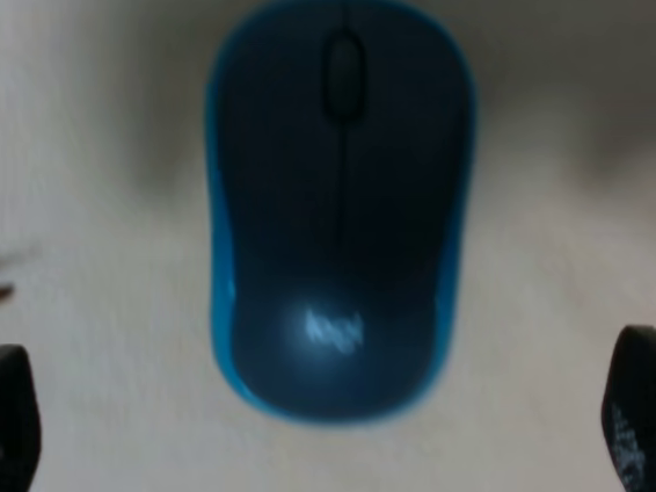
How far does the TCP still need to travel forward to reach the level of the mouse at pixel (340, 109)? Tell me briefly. 2.7 centimeters in the pointing direction.
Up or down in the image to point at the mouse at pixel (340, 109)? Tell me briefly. Up from the camera's view.
